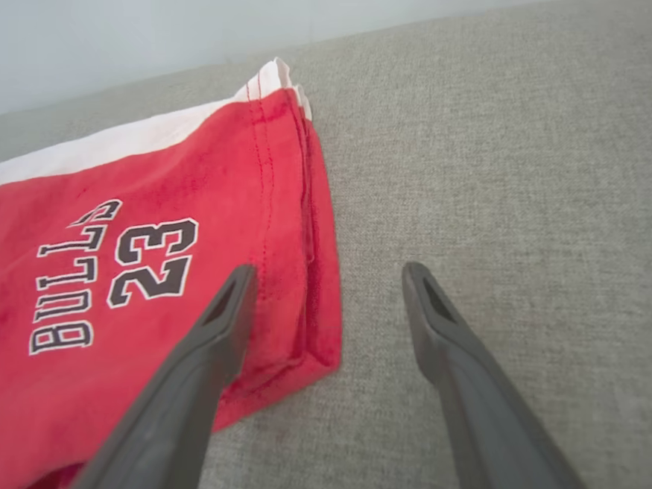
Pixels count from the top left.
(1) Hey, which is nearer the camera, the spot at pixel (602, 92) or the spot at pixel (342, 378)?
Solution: spot at pixel (342, 378)
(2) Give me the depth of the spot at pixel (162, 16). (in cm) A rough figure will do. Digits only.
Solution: 40
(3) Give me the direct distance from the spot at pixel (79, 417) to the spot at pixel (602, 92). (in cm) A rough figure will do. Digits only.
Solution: 21
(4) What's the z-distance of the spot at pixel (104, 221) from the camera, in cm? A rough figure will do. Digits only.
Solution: 16
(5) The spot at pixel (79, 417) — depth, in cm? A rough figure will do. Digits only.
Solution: 11
